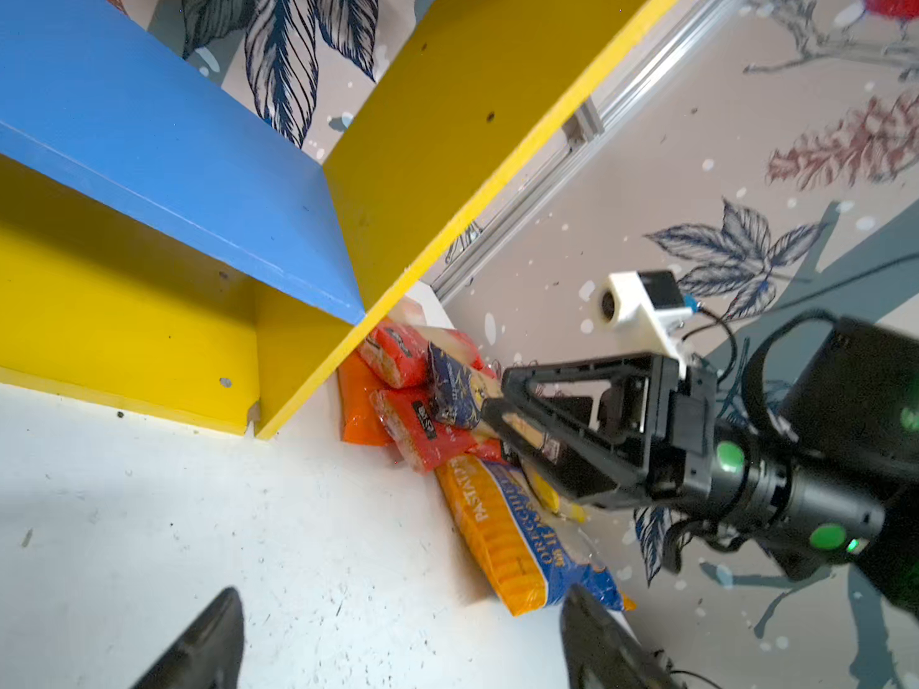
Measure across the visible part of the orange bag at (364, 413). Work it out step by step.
Real size ~ 8.5 cm
Opposite edges: (361, 359), (366, 445)
Size in the image = sqrt((366 - 361)**2 + (445 - 359)**2) = 86 px
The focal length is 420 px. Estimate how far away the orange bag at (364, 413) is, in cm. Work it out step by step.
Depth = focal length * real size / size in the image = 420 * 8.5 / 86 = 41.5 cm
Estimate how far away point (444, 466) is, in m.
0.477
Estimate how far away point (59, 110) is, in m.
0.185
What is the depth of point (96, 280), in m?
0.307
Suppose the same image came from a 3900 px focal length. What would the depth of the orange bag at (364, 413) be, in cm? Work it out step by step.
Depth = focal length * real size / size in the image = 3900 * 8.5 / 86 = 385.5 cm
